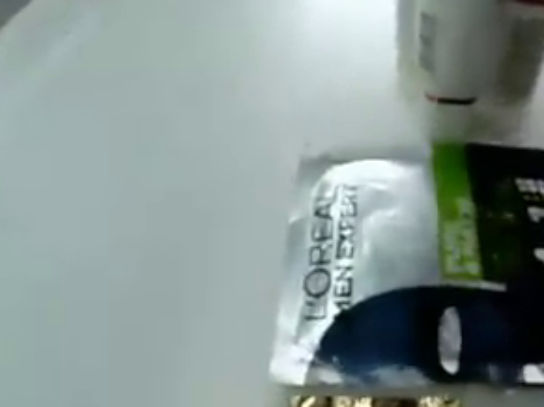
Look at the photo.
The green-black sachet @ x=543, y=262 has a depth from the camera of 13.4 cm.
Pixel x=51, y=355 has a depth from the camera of 17.4 cm.
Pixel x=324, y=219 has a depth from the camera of 17.4 cm.
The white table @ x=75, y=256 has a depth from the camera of 20.7 cm.
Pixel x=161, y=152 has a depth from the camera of 23.4 cm.
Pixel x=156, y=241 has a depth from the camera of 19.4 cm.
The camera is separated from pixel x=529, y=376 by 11.1 cm.
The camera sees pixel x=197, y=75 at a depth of 27.6 cm.
